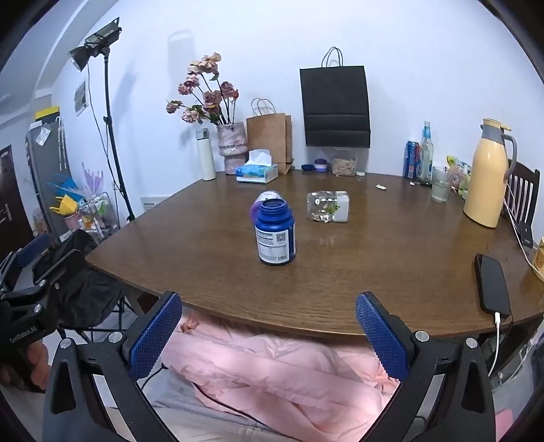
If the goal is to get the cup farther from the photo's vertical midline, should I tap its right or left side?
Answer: Left
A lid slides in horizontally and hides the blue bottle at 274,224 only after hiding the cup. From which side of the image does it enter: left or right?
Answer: Right
